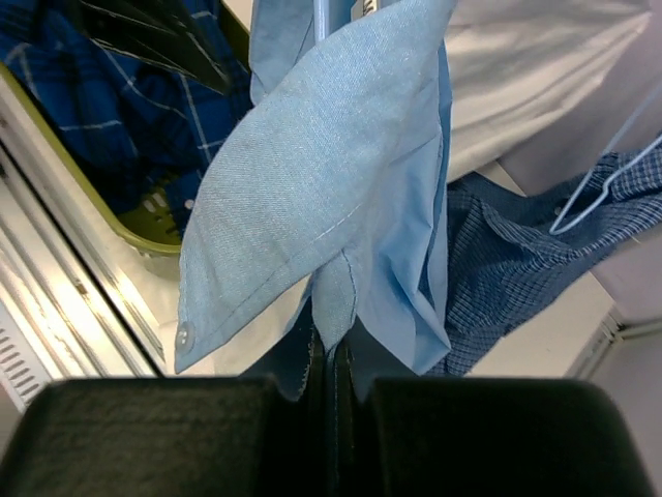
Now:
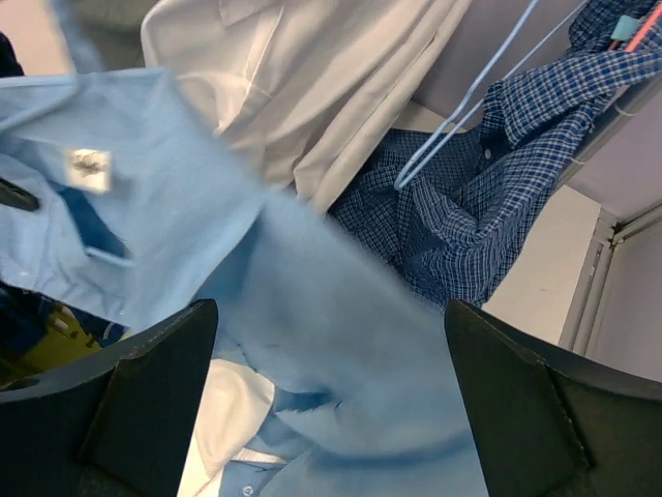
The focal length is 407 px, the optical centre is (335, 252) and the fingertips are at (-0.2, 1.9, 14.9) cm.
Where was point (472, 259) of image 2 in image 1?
[550, 275]
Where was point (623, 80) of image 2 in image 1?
out of view
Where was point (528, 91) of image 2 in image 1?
[641, 163]
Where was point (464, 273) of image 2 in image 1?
[537, 287]
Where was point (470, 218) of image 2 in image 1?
[563, 241]
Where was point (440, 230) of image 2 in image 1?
[530, 245]
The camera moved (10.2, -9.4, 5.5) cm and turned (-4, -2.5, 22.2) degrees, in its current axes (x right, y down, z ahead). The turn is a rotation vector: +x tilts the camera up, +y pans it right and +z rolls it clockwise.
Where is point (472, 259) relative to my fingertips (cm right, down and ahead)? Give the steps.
In image 1: (550, 275)
Lens distortion: small
Without the rotation = (550, 275) rotated by (4, 2.5, -22.2) degrees = (561, 159)
Shift in y = 159 - 259 = -100 px
Pixels from centre = 159 - 252 = -93 px
Depth = (focal length * move down - pixels from centre * move ahead) / shift = (407 * (-9.4) - (-93) * 5.5) / (-100) = (-3825.8 - (-511.5)) / (-100) = -3314.3 / (-100) = 33.1 cm
Right of the camera = (x - centre x) * depth / focal length = (472 - 335) * 33.1 / 407 = 11.1 cm
Down from the camera = (y - centre y) * depth / focal length = (259 - 252) * 33.1 / 407 = 0.6 cm
From the fingertips = (right, down, depth) - fingertips = (11.1, 0.6, 33.1) - (-0.2, 1.9, 14.9) = (11.3, -1.3, 18.2) cm
Between the fingers? no
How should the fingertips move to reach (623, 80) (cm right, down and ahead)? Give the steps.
In image 1: out of view, so can't triangulate
Depth ≈ 26.0 cm
Right of the camera ≈ 18.7 cm
Down from the camera ≈ -11.2 cm
From the fingertips = (right, down, depth) - fingertips = (18.7, -11.2, 26.0) - (-0.2, 1.9, 14.9) = (18.9, -13.1, 11.1) cm
Between the fingers? no
